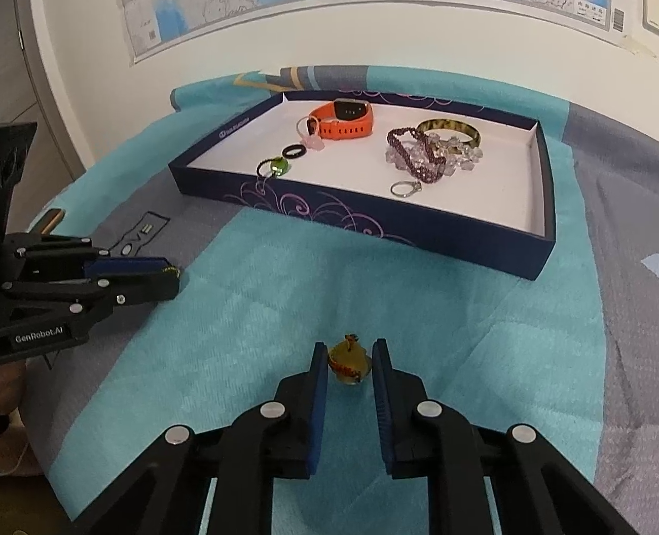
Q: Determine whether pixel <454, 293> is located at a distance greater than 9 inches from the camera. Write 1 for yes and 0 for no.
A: 0
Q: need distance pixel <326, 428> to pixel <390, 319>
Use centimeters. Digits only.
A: 6.1
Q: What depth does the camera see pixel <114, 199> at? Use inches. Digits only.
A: 11.5
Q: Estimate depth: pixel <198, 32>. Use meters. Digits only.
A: 0.416
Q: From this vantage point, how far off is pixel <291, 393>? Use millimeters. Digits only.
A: 90
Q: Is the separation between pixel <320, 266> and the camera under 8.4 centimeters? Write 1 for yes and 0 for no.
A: 0
